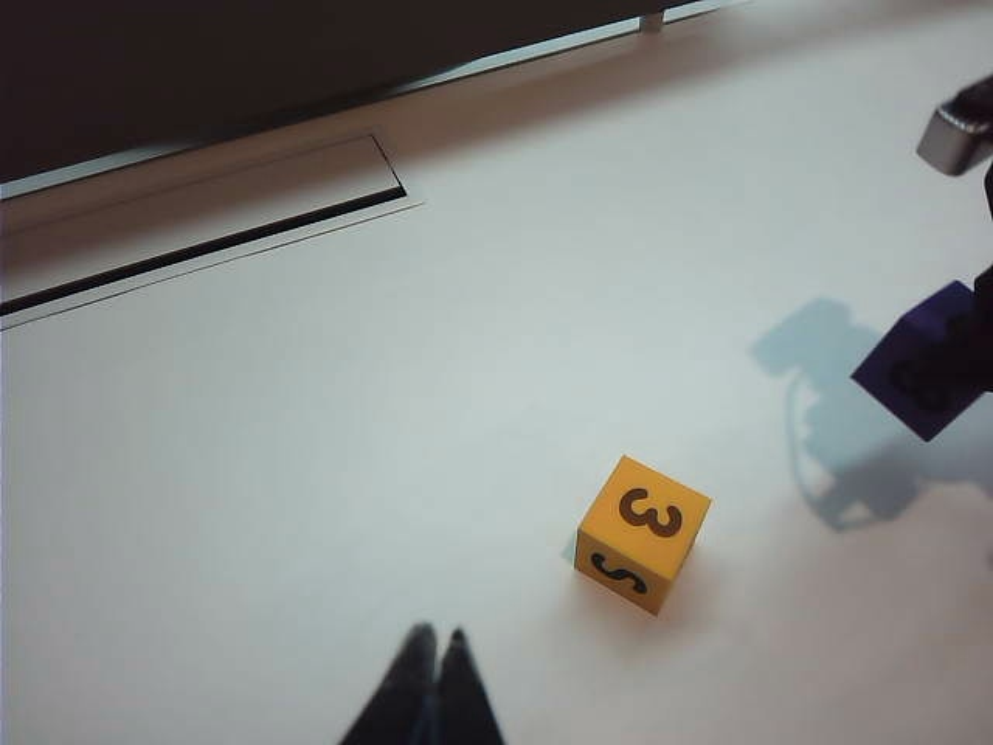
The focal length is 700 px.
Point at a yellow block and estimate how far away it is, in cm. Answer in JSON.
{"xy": [640, 528], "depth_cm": 35.2}
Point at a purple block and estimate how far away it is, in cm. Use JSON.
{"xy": [925, 407], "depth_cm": 35.5}
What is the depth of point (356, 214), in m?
0.581
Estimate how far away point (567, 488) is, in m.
0.424
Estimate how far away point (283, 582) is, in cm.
39.3
